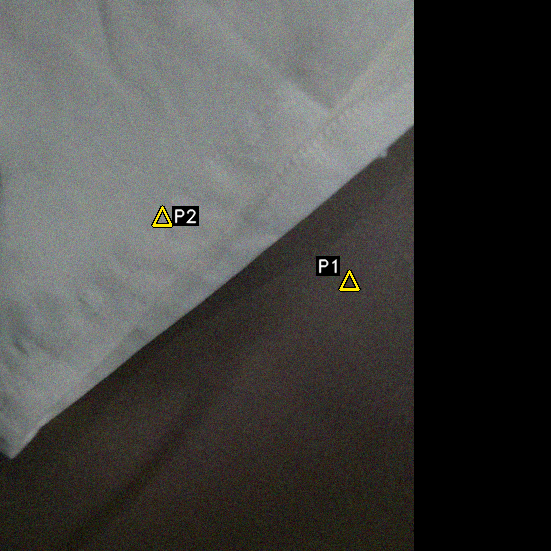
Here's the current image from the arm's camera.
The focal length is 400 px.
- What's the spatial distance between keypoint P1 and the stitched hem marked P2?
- 7.2 centimeters
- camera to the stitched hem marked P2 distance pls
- 14.3 centimeters
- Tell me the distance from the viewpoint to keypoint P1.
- 14.6 centimeters
